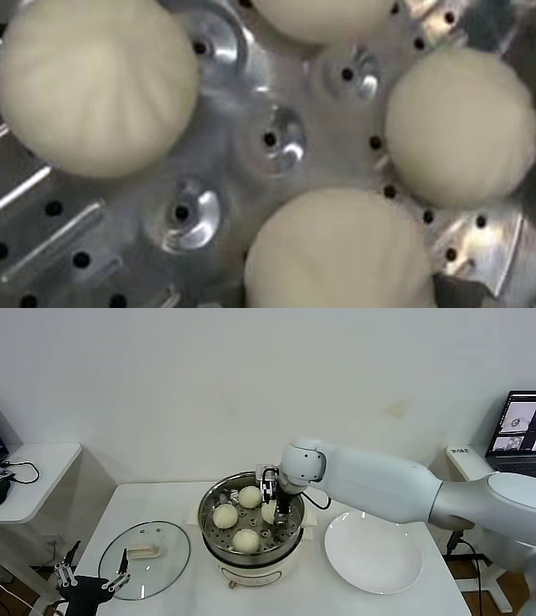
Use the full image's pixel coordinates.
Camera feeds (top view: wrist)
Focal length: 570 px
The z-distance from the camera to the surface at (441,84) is 24.6 centimetres.
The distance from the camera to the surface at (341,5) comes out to 24.0 centimetres.
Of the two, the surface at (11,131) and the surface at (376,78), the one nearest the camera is the surface at (11,131).
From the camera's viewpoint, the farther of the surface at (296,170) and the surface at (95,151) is the surface at (296,170).
